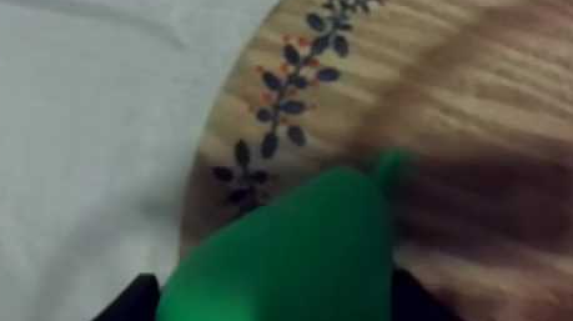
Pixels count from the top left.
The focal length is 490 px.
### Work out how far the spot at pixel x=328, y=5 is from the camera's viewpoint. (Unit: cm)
17.5 centimetres.

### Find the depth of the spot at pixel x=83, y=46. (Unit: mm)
224 millimetres.

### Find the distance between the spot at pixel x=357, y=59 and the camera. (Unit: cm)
17.5 centimetres.

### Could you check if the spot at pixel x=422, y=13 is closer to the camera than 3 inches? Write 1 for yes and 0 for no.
0

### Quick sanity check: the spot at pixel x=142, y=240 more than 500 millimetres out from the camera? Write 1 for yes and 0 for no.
0

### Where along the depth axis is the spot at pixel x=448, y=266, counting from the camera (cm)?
17.7 centimetres.

